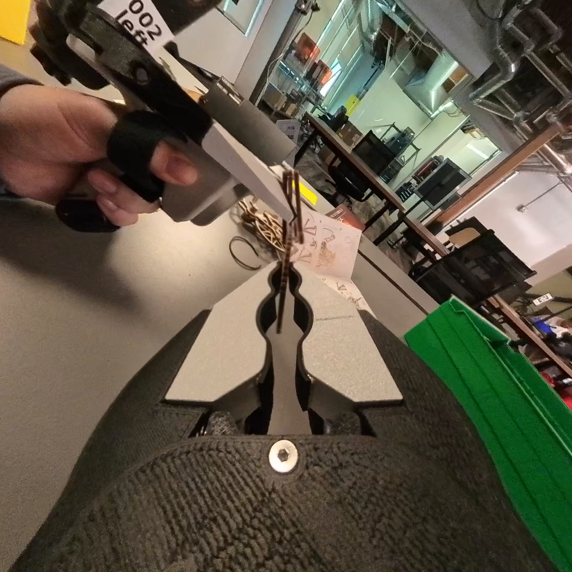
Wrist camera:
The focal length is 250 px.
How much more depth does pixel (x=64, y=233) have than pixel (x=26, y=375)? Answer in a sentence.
From the camera, pixel (x=64, y=233) is more distant than pixel (x=26, y=375) by 5.6 cm.
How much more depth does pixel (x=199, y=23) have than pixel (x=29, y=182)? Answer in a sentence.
From the camera, pixel (x=199, y=23) is more distant than pixel (x=29, y=182) by 313.1 cm.
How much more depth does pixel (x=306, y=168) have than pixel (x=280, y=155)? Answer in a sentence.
From the camera, pixel (x=306, y=168) is more distant than pixel (x=280, y=155) by 357.1 cm.
